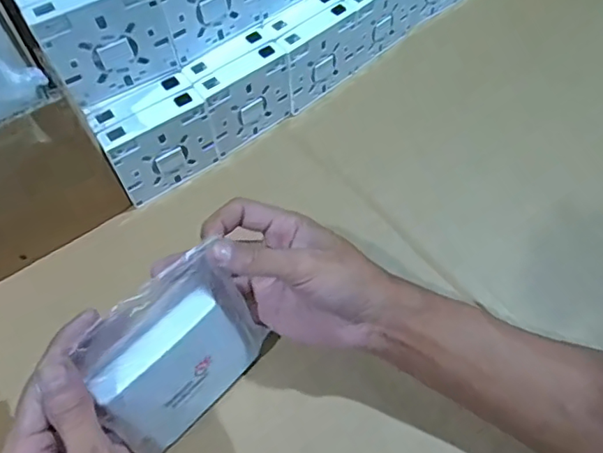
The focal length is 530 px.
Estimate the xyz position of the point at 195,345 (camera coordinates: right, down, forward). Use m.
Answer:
(-0.067, 0.076, 0.360)

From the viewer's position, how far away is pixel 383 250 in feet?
1.53

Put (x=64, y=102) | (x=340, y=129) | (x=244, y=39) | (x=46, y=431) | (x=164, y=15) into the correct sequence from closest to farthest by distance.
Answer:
1. (x=46, y=431)
2. (x=64, y=102)
3. (x=164, y=15)
4. (x=244, y=39)
5. (x=340, y=129)

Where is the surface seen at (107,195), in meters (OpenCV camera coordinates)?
(-0.159, -0.026, 0.460)

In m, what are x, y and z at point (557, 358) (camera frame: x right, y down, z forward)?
(0.169, 0.087, 0.345)

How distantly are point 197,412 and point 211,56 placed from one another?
11.21 inches

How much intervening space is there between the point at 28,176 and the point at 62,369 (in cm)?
15.3

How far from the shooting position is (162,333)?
0.34m

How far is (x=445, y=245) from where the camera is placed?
46.5cm

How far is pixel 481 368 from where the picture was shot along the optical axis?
1.124ft

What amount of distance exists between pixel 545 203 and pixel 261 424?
0.30 meters

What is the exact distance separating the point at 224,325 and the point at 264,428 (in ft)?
0.29

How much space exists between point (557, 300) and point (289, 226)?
0.24 metres

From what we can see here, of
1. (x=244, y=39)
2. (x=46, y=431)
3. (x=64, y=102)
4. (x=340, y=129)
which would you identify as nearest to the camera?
(x=46, y=431)

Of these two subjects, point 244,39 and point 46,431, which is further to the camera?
point 244,39

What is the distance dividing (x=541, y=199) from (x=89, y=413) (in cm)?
38.4

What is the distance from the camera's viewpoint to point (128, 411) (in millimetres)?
344

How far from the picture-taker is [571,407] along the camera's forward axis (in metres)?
0.33

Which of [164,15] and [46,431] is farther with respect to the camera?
[164,15]

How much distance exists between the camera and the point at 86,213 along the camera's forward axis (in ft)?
1.50

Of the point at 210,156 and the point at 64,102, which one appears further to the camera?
the point at 210,156

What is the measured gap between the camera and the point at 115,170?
44.3 cm

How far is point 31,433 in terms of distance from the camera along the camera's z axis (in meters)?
0.31
